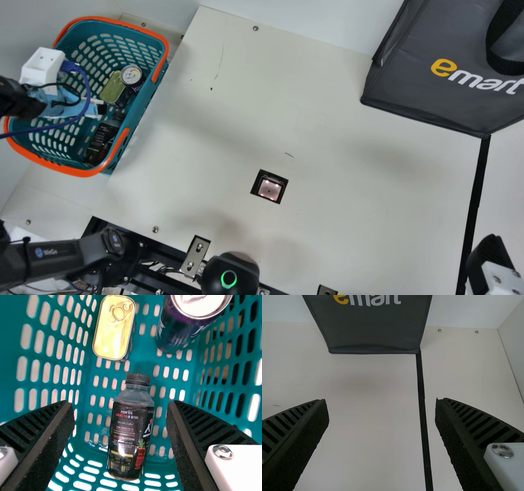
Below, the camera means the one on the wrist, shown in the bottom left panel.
Q: Tell me how long the coffee bottle at pixel (x=130, y=436) is, end to end.
(1) 15.8 inches (2) 4.0 inches (3) 10.0 inches (4) 6.3 inches
A: 4
Q: What's the depth of the shiny cylindrical can at pixel (x=176, y=333) in this frame?
(1) 3.1 inches (2) 7.3 inches (3) 4.8 inches (4) 2.0 inches
A: 2
Q: I need the width of the coffee bottle at pixel (x=130, y=436).
(1) 2.4 inches (2) 4.7 inches
A: 1
